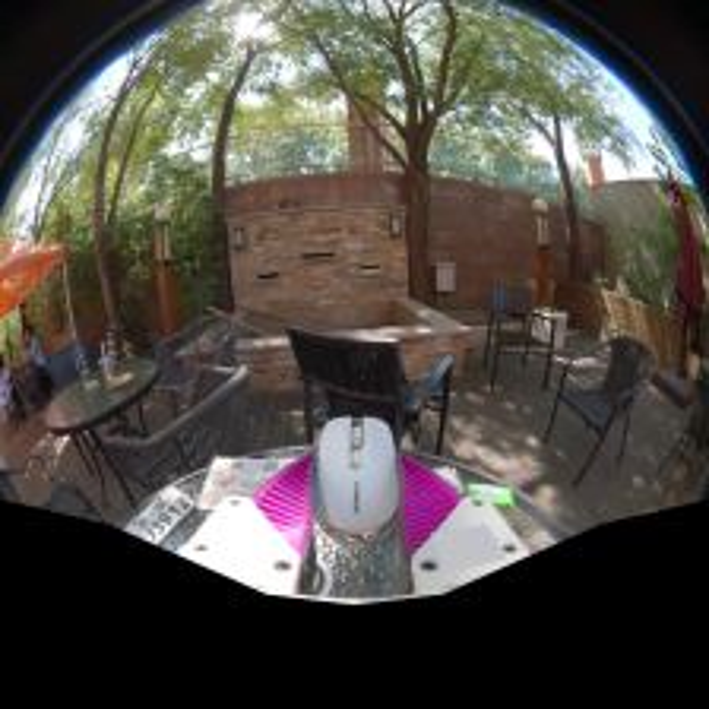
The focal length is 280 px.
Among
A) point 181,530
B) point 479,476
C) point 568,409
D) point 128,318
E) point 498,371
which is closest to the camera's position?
point 181,530

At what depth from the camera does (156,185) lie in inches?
95.10

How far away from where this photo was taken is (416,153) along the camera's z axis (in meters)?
3.15

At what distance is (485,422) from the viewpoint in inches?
69.75

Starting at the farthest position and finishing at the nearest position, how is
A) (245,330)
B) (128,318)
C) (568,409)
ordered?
1. (128,318)
2. (245,330)
3. (568,409)

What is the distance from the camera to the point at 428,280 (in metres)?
4.09

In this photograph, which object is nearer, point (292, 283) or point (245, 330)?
point (245, 330)

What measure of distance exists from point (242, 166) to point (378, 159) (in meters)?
2.14

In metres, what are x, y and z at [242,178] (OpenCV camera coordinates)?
(-1.741, -2.699, 3.378)

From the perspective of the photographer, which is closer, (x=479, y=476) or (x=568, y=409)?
(x=479, y=476)

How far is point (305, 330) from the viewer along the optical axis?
39.66 inches

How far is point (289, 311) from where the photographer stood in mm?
3920

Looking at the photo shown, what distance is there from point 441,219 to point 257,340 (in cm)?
342.2

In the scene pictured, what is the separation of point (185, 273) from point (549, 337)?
14.721 feet

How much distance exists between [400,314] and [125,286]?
409.6 cm

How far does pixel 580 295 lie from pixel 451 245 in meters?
2.70

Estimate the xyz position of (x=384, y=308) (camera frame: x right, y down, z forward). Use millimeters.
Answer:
(439, -667, 4060)

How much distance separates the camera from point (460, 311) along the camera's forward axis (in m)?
4.21

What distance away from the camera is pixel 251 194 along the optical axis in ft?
11.30

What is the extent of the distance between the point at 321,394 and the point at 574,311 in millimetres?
4806

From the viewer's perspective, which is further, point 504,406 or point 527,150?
point 527,150

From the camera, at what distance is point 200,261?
10.015 feet

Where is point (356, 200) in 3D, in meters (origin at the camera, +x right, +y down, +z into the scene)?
(0.017, -2.252, 3.655)
